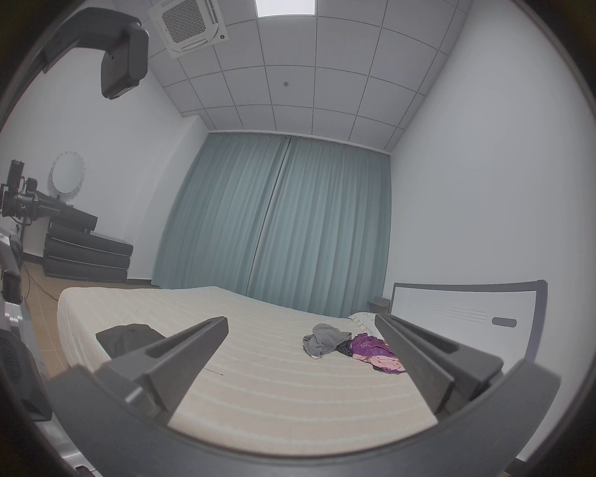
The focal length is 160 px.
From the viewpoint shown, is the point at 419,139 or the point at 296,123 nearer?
the point at 419,139

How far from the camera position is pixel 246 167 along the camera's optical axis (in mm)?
2301

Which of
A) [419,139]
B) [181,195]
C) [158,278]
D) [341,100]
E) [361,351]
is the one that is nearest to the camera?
[361,351]

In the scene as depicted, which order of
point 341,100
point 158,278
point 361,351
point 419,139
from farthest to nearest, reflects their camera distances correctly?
point 158,278 > point 341,100 > point 419,139 > point 361,351

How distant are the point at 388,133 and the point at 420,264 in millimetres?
1910

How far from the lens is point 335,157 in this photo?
7.515ft

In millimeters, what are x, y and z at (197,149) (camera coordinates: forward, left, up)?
(2398, 1822, 1621)

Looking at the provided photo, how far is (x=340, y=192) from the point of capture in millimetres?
2156

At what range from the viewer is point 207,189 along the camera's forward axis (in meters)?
2.254

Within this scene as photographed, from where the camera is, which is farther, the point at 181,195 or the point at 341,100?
the point at 181,195

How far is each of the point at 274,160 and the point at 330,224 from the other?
129.8cm

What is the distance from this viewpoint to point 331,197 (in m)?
2.143

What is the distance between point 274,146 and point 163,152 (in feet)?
6.147

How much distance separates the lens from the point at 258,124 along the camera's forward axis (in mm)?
2287

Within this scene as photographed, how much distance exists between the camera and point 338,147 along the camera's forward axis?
7.668 feet

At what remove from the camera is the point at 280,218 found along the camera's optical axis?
2094 mm

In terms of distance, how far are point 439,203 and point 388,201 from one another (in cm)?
105.5

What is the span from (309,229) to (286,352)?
5.150 ft

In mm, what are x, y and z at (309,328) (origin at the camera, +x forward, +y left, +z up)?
(1053, -83, -629)

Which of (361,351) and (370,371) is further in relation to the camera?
(361,351)

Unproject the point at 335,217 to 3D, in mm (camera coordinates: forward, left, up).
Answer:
(2076, -500, 277)

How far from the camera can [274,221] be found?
6.849 ft

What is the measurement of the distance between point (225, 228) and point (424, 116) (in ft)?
9.413
